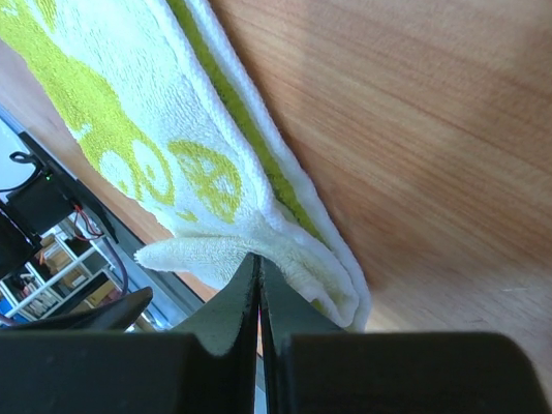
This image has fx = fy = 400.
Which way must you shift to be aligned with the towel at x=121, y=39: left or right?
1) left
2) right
1)
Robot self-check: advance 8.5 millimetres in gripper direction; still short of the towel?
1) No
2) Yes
2)
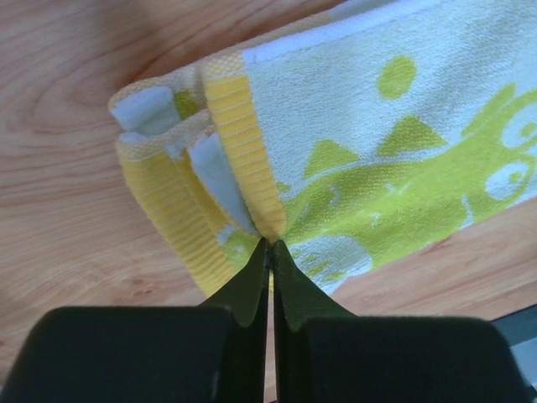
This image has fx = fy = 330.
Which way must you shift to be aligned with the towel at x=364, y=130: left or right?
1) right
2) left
1)
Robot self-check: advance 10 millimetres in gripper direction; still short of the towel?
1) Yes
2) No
1)
